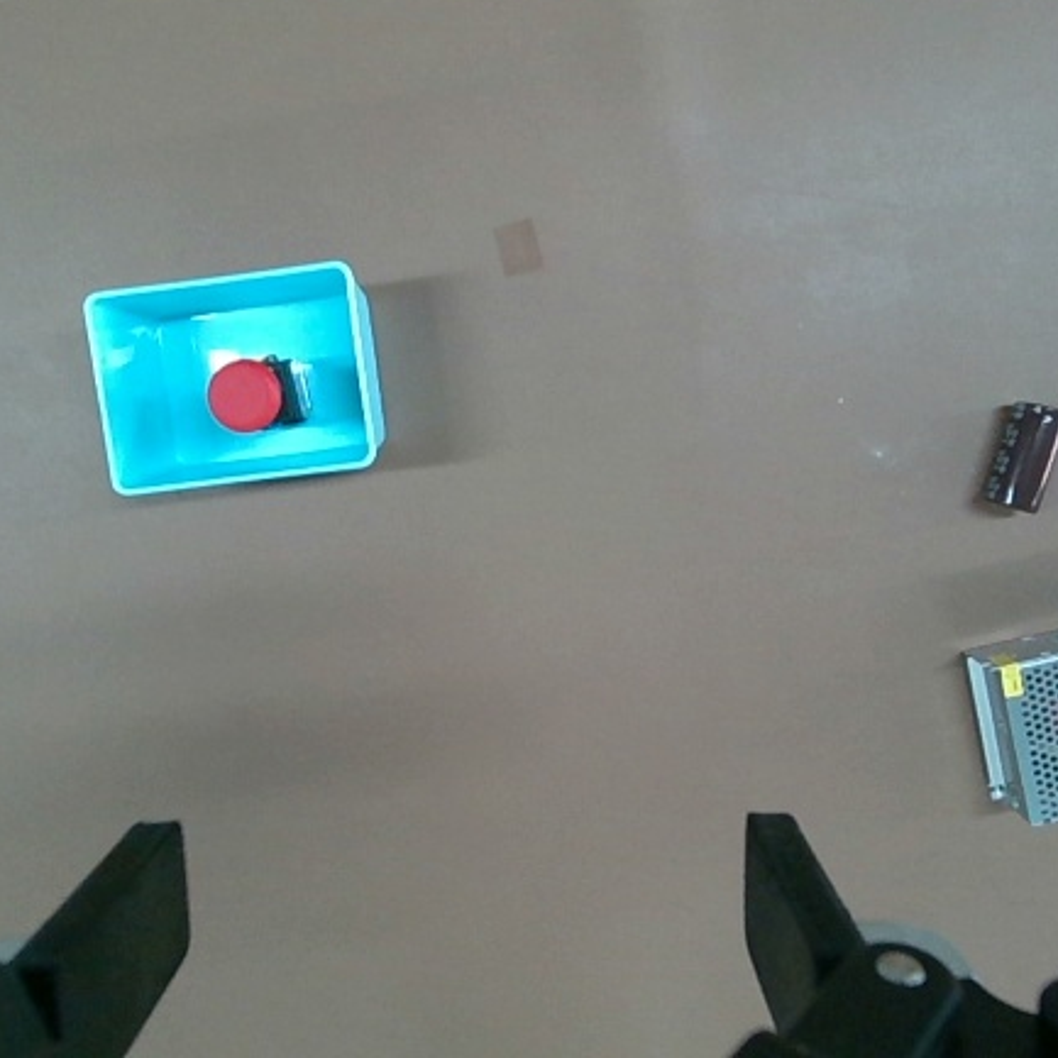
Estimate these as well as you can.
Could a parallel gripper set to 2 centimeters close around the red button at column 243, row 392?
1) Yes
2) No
2
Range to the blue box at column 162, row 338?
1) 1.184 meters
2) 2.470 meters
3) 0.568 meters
3
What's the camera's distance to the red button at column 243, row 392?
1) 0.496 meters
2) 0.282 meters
1
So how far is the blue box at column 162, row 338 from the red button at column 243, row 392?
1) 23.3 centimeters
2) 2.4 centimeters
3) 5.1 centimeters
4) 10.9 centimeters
4
